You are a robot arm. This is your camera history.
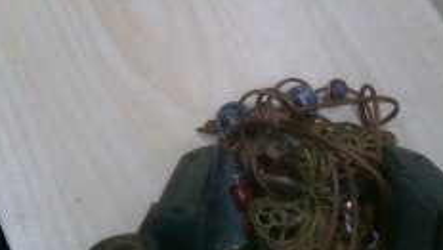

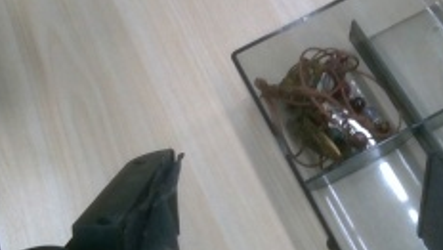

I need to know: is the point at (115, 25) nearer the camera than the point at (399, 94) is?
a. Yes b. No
b. No
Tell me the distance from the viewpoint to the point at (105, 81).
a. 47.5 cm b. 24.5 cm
b. 24.5 cm
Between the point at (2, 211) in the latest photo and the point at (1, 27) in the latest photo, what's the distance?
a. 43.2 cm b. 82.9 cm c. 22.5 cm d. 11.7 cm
d. 11.7 cm
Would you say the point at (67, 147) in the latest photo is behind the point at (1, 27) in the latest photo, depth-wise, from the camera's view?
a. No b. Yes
a. No
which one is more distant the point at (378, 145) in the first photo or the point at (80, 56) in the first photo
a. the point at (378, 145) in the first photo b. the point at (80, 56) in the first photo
b. the point at (80, 56) in the first photo
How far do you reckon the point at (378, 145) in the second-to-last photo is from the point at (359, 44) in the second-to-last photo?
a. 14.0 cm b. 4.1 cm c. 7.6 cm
b. 4.1 cm
